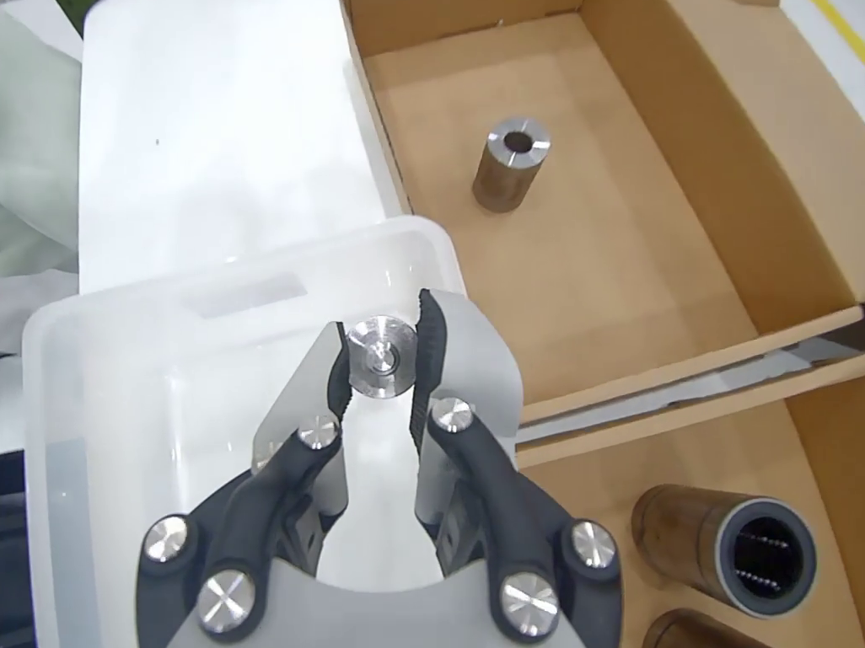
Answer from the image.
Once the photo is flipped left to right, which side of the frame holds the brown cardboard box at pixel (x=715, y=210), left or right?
left

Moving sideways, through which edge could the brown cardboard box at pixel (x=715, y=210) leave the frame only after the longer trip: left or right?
left

